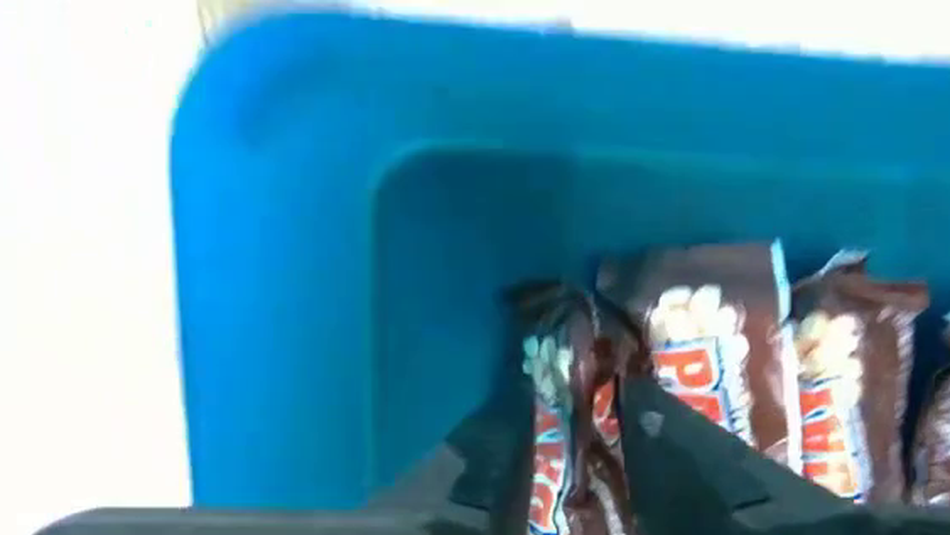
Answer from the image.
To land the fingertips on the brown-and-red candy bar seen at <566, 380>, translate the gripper 0.003 m to the left, 0.003 m up and 0.004 m forward.
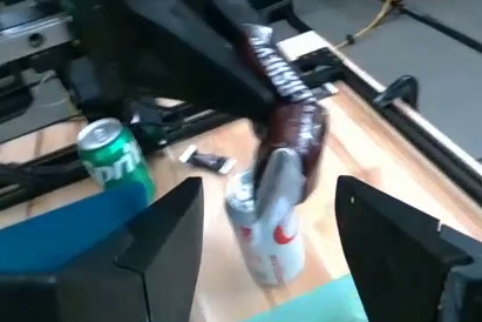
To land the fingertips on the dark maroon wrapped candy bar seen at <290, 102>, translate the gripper 0.006 m to the right, 0.019 m up and 0.023 m forward.
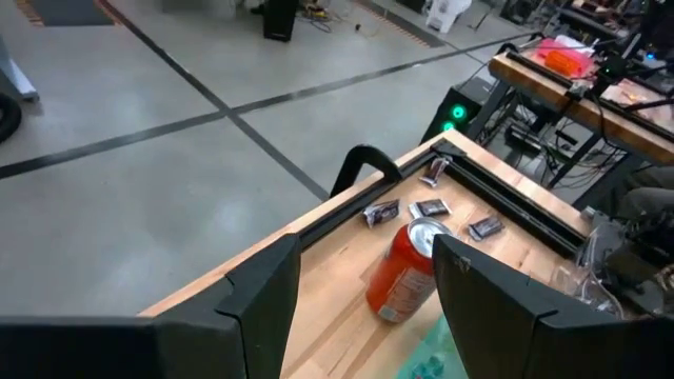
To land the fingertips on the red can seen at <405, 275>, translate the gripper 0.056 m to the right, 0.139 m down and 0.196 m forward.
